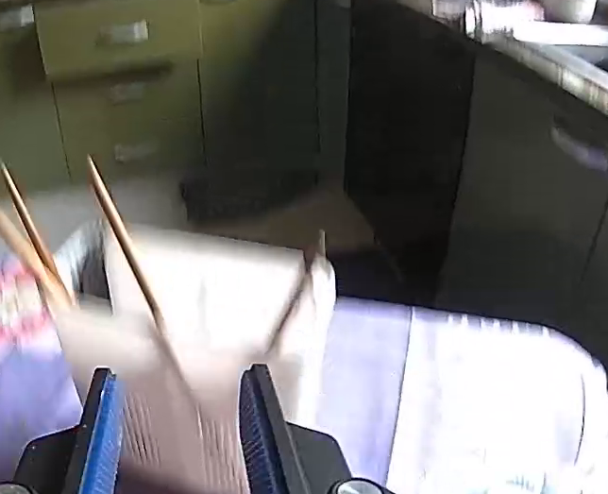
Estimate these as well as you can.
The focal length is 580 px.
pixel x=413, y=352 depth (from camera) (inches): 18.4
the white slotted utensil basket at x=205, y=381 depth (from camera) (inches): 10.7
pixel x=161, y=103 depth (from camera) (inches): 70.9
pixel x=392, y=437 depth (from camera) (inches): 15.7
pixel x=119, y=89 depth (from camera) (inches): 67.9
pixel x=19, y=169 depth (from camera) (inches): 70.1
